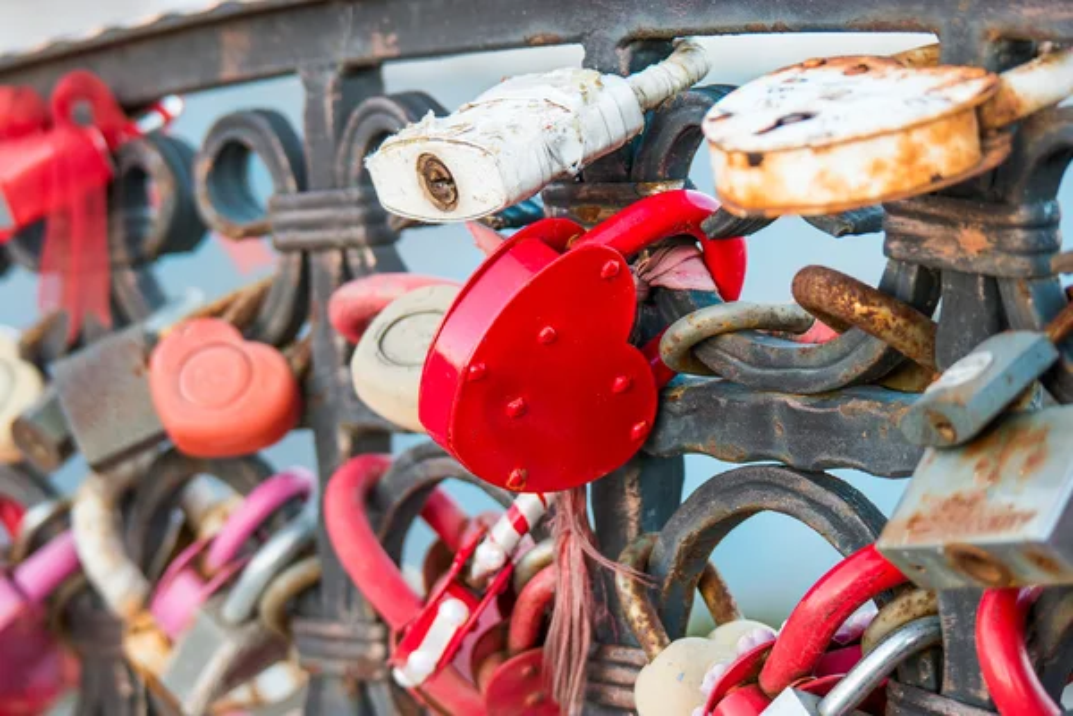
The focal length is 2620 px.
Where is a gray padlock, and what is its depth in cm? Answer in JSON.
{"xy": [115, 389], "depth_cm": 80.4}
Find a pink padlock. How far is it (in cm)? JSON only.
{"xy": [222, 552], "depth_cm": 79.1}
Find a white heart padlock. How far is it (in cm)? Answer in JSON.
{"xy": [399, 353], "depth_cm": 70.0}
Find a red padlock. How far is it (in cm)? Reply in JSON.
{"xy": [555, 348], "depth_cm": 62.0}
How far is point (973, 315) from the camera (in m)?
0.577
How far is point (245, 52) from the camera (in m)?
0.749
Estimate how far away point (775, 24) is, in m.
0.600
